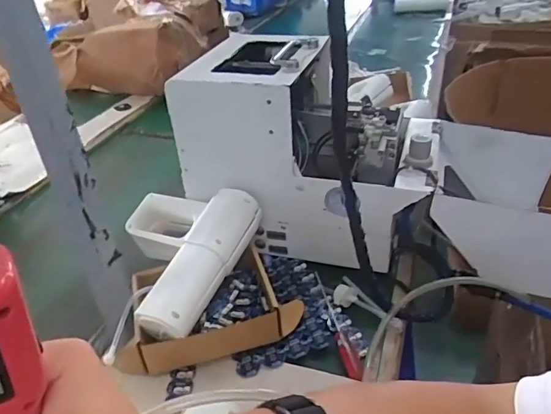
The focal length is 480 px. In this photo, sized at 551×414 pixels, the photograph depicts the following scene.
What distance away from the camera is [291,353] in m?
0.57

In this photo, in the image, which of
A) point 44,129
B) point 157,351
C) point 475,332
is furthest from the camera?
point 475,332

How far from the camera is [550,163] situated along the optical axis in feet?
2.50

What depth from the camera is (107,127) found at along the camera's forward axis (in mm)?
1231

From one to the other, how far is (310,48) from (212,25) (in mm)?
946

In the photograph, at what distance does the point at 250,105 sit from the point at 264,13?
1967 mm

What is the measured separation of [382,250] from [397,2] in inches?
81.84

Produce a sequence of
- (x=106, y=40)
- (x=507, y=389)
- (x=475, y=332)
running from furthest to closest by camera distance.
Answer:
(x=475, y=332), (x=106, y=40), (x=507, y=389)

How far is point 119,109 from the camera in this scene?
4.289 ft

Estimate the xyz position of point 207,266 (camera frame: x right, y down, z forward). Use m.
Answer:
(-0.082, 0.071, 0.575)

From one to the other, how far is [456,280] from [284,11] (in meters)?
2.46

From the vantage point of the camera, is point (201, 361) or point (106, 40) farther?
point (106, 40)

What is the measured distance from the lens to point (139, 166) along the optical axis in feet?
3.51

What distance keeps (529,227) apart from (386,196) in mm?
173

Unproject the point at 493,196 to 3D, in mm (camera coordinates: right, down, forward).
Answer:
(373, -17, 820)

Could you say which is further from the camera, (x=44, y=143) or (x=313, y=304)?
(x=313, y=304)

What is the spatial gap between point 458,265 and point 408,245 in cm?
9.2

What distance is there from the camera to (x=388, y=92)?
41.76 inches

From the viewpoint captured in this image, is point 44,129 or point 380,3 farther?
point 380,3

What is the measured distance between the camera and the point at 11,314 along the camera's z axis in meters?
0.16

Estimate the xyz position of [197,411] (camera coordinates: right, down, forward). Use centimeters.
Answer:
(-7.5, 19.7, 46.1)

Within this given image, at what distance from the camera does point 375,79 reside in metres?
1.05

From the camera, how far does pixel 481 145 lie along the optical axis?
74.1 centimetres
